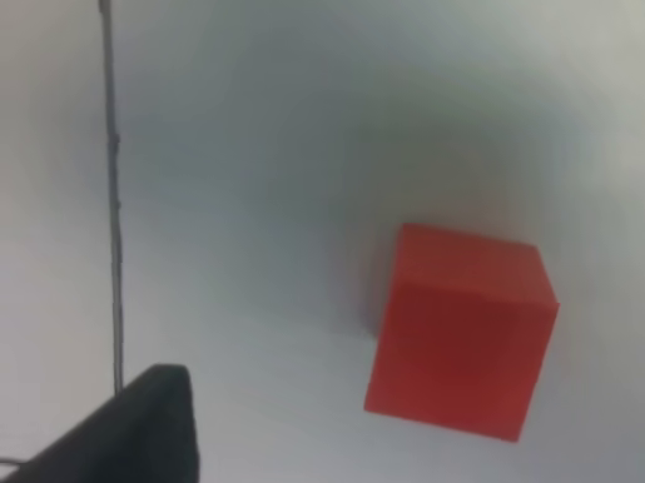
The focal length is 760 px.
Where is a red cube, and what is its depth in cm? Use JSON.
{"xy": [464, 327], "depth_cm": 18.4}
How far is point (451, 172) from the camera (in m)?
0.210
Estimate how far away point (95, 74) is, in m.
0.206
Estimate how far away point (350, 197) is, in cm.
21.4
